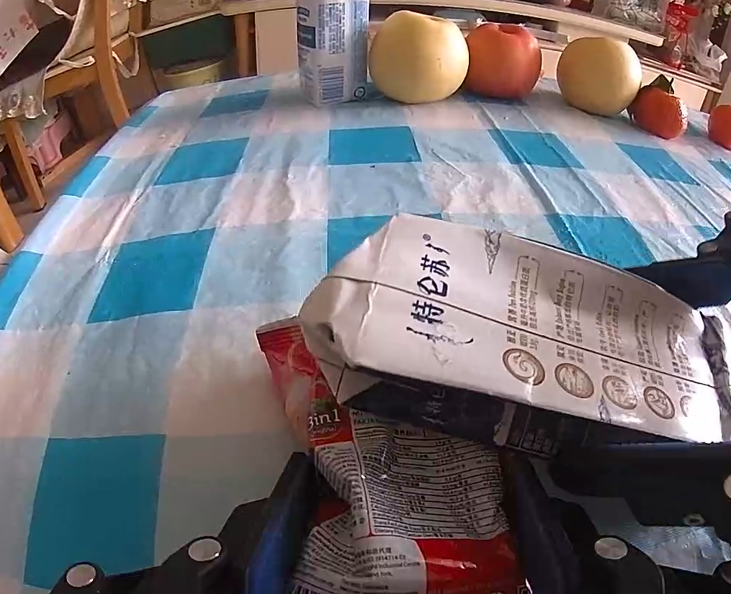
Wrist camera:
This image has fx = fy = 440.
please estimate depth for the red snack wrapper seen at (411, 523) 0.086 m.
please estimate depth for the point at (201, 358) 0.156 m.
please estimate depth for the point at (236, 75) 1.299 m.
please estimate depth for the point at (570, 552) 0.066 m.
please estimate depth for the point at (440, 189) 0.237 m.
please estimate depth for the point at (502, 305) 0.110 m.
